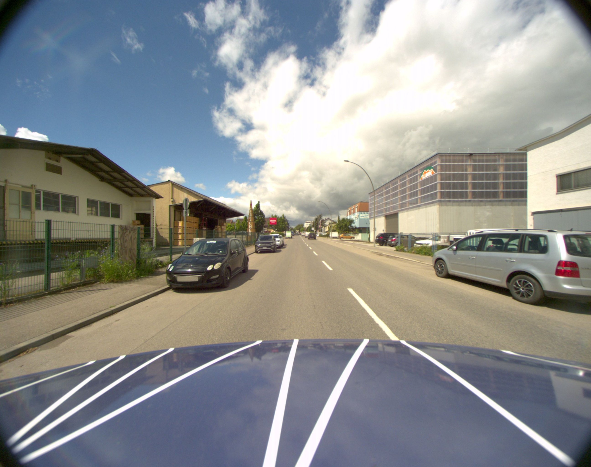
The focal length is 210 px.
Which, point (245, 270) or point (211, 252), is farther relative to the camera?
point (245, 270)

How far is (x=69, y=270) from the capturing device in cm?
550

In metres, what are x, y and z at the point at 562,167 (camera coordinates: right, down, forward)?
(20.50, -5.27, 16.00)

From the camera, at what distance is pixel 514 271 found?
4.75m

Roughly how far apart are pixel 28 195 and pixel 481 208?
43052mm

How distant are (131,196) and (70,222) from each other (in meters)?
5.49

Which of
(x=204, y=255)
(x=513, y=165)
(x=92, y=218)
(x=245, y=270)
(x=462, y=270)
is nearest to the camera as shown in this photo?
(x=462, y=270)

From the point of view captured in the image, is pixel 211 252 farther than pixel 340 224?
No

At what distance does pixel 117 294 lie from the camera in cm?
560

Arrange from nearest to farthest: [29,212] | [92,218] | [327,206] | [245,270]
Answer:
1. [245,270]
2. [29,212]
3. [92,218]
4. [327,206]

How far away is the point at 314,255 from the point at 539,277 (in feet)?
40.4

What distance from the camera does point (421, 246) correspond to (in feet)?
52.5

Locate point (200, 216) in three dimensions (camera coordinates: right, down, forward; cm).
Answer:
(-1274, -260, 2766)

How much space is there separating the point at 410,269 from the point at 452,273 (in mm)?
3586

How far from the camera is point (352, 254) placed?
679 inches

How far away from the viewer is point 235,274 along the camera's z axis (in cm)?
706

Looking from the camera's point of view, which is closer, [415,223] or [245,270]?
[245,270]

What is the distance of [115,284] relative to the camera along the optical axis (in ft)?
21.1

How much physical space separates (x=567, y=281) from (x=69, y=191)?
22.9 meters

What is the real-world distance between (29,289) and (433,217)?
3567 cm

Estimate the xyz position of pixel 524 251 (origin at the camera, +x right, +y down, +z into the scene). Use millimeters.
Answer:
(5100, 360, 4650)

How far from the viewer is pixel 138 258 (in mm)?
7663

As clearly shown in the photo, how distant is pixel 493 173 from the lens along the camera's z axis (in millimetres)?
33323
